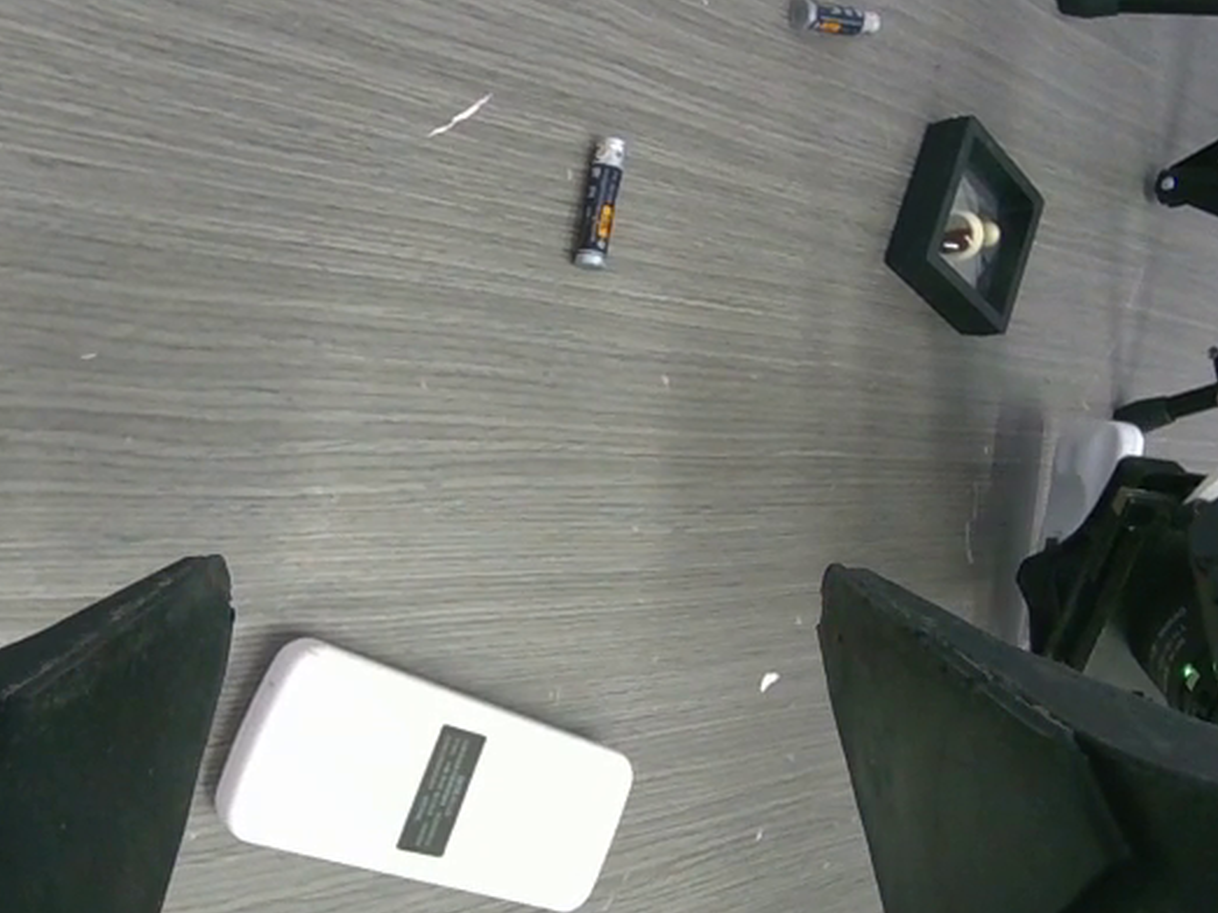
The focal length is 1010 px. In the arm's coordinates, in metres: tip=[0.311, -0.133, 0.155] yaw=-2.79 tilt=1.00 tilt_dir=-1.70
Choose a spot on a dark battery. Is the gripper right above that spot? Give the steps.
Dark battery: at (604, 166)
Going straight down, the gripper lands at: (208, 515)
Error right in the picture ≈ 0.122 m
Error up in the picture ≈ 0.106 m
Picture right, in the arm's axes = (cos(yaw), sin(yaw)) = (cos(-2.79), sin(-2.79)) = (-0.939, -0.344)
Picture up, in the arm's axes = (-sin(yaw), cos(yaw)) = (0.344, -0.939)
Move = error right × picture right + error up × picture up = 0.122 × (-0.939, -0.344) + 0.106 × (0.344, -0.939) = (-0.078, -0.142) m
Target = tip + move = (0.311, -0.133) + (-0.078, -0.142) = (0.233, -0.275) m
Length of the move = √((-0.078)² + (-0.142)²) = 0.162 m
Lined up (within 0.02 m)? 0.162 ≥ 0.02, so no
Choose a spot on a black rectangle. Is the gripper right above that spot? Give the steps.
Black rectangle: at (455, 758)
Going straight down, the gripper lands at: (208, 515)
Error right in the picture ≈ 0.067 m
Error up in the picture ≈ -0.073 m
Picture right, in the arm's axes = (cos(yaw), sin(yaw)) = (cos(-2.79), sin(-2.79)) = (-0.939, -0.344)
Picture up, in the arm's axes = (-sin(yaw), cos(yaw)) = (0.344, -0.939)
Move = error right × picture right + error up × picture up = 0.067 × (-0.939, -0.344) + (-0.073) × (0.344, -0.939) = (-0.088, 0.045) m
Target = tip + move = (0.311, -0.133) + (-0.088, 0.045) = (0.223, -0.088) m
Length of the move = √((-0.088)² + 0.045²) = 0.099 m
Lined up (within 0.02 m)? 0.099 ≥ 0.02, so no
